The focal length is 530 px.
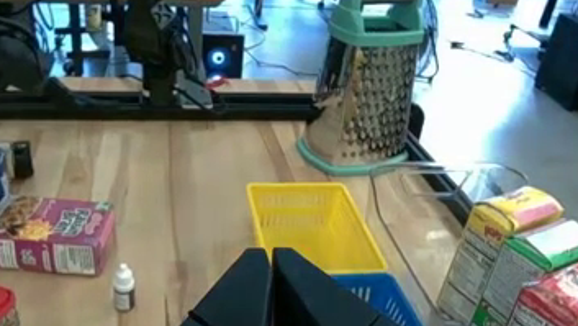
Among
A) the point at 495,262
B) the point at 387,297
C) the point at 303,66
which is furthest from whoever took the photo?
the point at 303,66

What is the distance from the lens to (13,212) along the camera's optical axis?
51.4 cm

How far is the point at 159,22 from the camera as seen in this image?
743 mm

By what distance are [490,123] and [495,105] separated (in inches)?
11.56

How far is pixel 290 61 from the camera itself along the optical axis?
320.7 centimetres

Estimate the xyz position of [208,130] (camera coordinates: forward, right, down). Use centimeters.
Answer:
(82.3, -12.7, -5.1)

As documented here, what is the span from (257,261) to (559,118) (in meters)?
3.588

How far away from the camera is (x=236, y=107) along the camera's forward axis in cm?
87.1

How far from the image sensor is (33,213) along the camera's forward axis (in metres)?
0.516

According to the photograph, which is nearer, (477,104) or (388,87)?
(388,87)

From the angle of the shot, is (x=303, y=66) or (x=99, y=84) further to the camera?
(x=303, y=66)

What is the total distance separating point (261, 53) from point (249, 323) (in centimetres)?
330.7

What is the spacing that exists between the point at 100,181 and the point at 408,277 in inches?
15.38

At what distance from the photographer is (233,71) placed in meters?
2.489

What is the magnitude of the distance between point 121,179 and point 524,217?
46.7 cm

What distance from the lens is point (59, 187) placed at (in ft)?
2.093

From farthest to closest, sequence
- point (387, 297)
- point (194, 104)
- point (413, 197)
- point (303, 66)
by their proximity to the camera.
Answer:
point (303, 66) > point (194, 104) > point (413, 197) > point (387, 297)

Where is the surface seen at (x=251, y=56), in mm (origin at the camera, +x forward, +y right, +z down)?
(3227, -237, -638)

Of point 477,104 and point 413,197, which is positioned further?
point 477,104

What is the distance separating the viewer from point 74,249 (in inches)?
19.23

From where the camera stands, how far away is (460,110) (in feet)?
10.752

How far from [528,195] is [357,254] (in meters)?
0.167

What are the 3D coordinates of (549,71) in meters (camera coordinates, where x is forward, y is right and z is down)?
(3.520, 1.601, -0.565)
